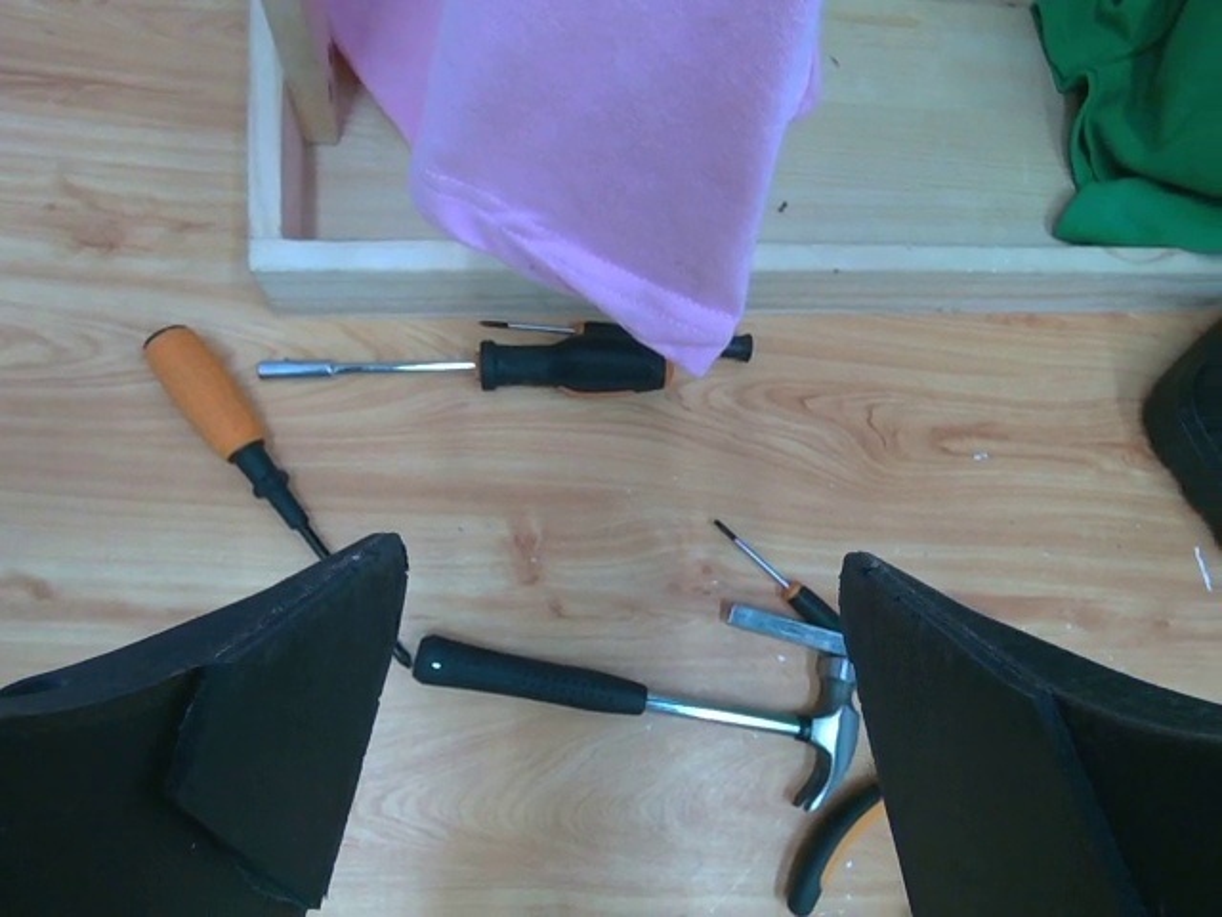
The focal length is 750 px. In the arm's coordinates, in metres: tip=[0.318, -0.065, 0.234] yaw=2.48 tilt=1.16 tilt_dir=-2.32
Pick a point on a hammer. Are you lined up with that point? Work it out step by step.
Hammer: pixel (611, 694)
Going straight down, the gripper lands at: (535, 627)
Error right in the image ~ 0.036 m
Error up in the image ~ -0.029 m
Image right, in the arm's axes = (cos(yaw), sin(yaw)) = (cos(2.48), sin(2.48)) = (-0.789, 0.614)
Image up, in the arm's axes = (-sin(yaw), cos(yaw)) = (-0.614, -0.789)
Move = error right * image right + error up * image up = 0.036 * (-0.789, 0.614) + (-0.029) * (-0.614, -0.789) = (-0.011, 0.045) m
Target = tip + move = (0.318, -0.065) + (-0.011, 0.045) = (0.307, -0.020) m
Length of the move = sqrt((-0.011)**2 + 0.045**2) = 0.046 m
Lined up (within 0.02 m)? 0.046 >= 0.02, so no
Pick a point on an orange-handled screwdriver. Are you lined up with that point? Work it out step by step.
Orange-handled screwdriver: pixel (212, 400)
Going straight down, the gripper lands at: (535, 627)
Error right in the image ~ -0.150 m
Error up in the image ~ 0.091 m
Image right, in the arm's axes = (cos(yaw), sin(yaw)) = (cos(2.48), sin(2.48)) = (-0.789, 0.614)
Image up, in the arm's axes = (-sin(yaw), cos(yaw)) = (-0.614, -0.789)
Move = error right * image right + error up * image up = -0.150 * (-0.789, 0.614) + 0.091 * (-0.614, -0.789) = (0.062, -0.164) m
Target = tip + move = (0.318, -0.065) + (0.062, -0.164) = (0.380, -0.229) m
Length of the move = sqrt(0.062**2 + (-0.164)**2) = 0.175 m
Lined up (within 0.02 m)? 0.175 >= 0.02, so no
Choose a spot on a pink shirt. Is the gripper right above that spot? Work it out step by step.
Pink shirt: pixel (590, 136)
Going straight down, the gripper lands at: (535, 627)
Error right in the image ~ -0.011 m (measured in the arm's xy plane; from this camera angle, the point appears right of the landing spot)
Error up in the image ~ 0.089 m
Image right, in the arm's axes = (cos(yaw), sin(yaw)) = (cos(2.48), sin(2.48)) = (-0.789, 0.614)
Image up, in the arm's axes = (-sin(yaw), cos(yaw)) = (-0.614, -0.789)
Move = error right * image right + error up * image up = -0.011 * (-0.789, 0.614) + 0.089 * (-0.614, -0.789) = (-0.046, -0.077) m
Target = tip + move = (0.318, -0.065) + (-0.046, -0.077) = (0.272, -0.142) m
Length of the move = sqrt((-0.046)**2 + (-0.077)**2) = 0.090 m
Lined up (within 0.02 m)? 0.090 >= 0.02, so no
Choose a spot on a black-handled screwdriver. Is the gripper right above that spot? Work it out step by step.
Black-handled screwdriver: pixel (554, 363)
Going straight down, the gripper lands at: (535, 627)
Error right in the image ~ 0.000 m
Error up in the image ~ 0.123 m
Image right, in the arm's axes = (cos(yaw), sin(yaw)) = (cos(2.48), sin(2.48)) = (-0.789, 0.614)
Image up, in the arm's axes = (-sin(yaw), cos(yaw)) = (-0.614, -0.789)
Move = error right * image right + error up * image up = 0.000 * (-0.789, 0.614) + 0.123 * (-0.614, -0.789) = (-0.076, -0.097) m
Target = tip + move = (0.318, -0.065) + (-0.076, -0.097) = (0.242, -0.162) m
Length of the move = sqrt((-0.076)**2 + (-0.097)**2) = 0.123 m
Lined up (within 0.02 m)? 0.123 >= 0.02, so no
